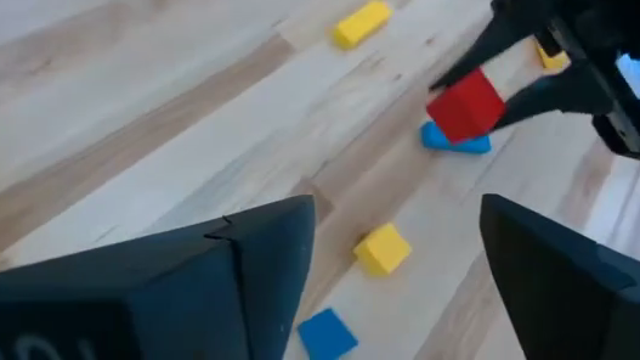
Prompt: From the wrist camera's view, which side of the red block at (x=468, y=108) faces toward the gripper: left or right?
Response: left

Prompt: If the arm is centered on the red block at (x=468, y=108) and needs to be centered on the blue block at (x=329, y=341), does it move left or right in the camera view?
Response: left

